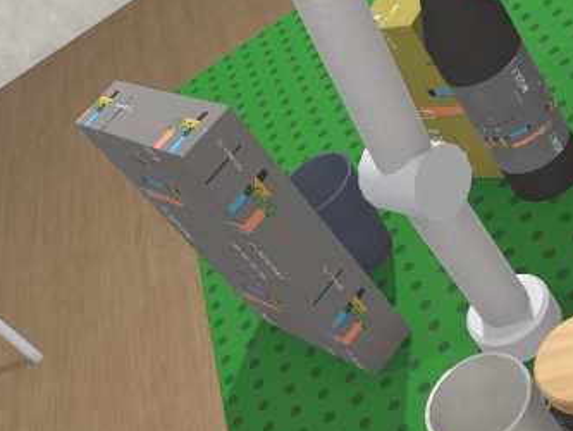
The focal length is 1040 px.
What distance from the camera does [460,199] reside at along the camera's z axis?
75.6 cm

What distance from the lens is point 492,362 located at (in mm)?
728

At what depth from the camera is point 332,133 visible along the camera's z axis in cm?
125.8

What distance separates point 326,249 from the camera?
2.869ft

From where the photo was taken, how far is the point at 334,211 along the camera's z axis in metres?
0.981

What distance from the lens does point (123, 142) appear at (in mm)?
872

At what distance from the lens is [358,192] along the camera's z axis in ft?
3.270

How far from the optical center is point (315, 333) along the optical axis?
3.165ft
